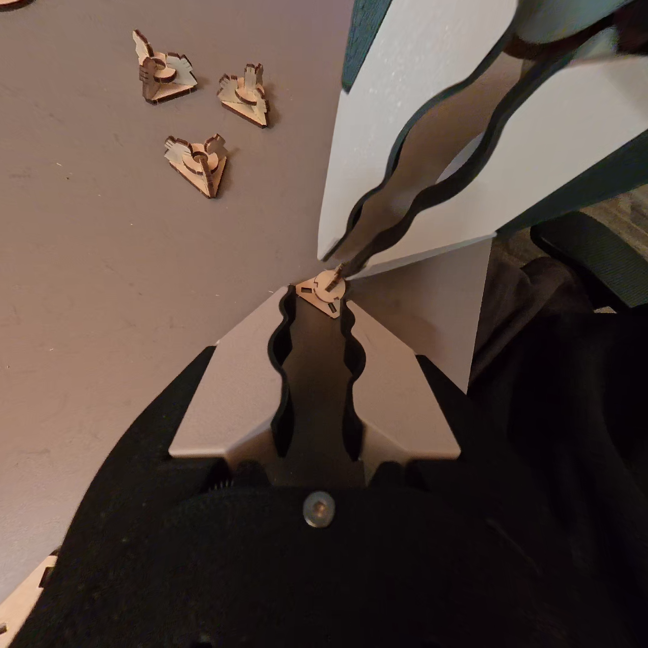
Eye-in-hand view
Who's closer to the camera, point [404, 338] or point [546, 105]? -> Point [546, 105]
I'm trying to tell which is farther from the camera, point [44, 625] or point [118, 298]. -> Point [118, 298]
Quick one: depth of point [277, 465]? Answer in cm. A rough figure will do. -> Roughly 13 centimeters
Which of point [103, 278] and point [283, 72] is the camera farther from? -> Point [283, 72]
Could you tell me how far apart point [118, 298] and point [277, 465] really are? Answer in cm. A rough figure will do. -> Roughly 11 centimeters
